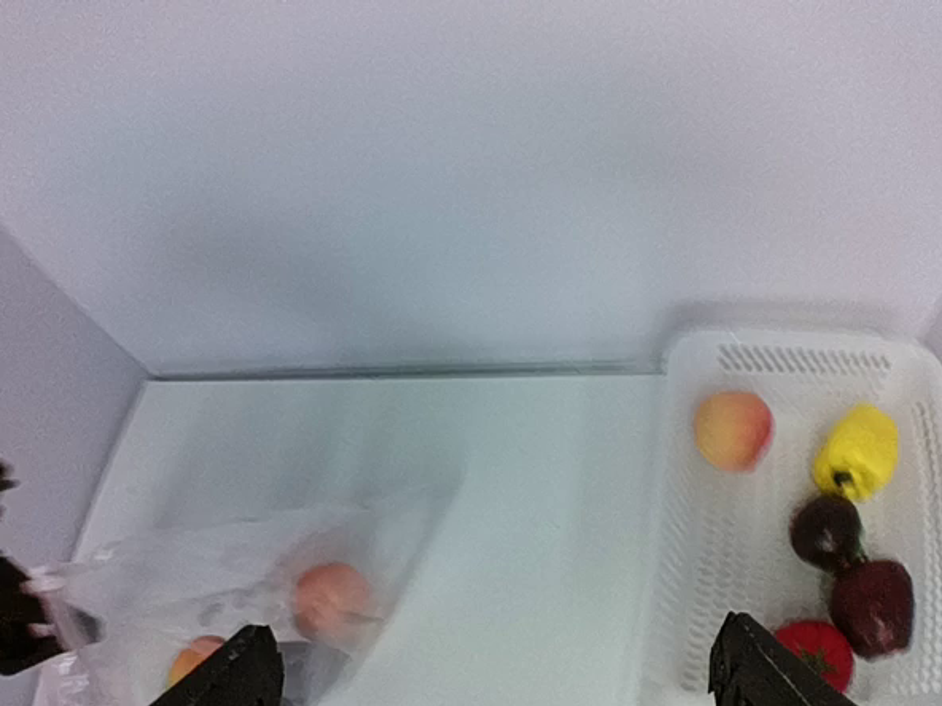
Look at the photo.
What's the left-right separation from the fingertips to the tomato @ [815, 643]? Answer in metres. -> right by 0.232 m
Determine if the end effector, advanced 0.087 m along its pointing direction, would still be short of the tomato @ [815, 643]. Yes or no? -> yes
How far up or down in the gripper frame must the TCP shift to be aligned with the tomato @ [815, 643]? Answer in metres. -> down by 0.223 m
